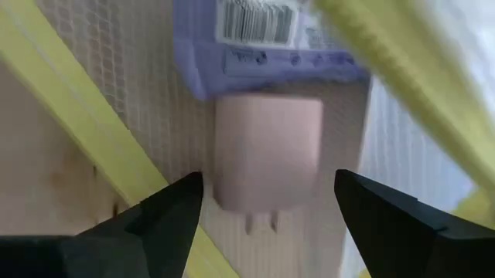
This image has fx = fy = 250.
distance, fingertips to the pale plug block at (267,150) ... 1.9 cm
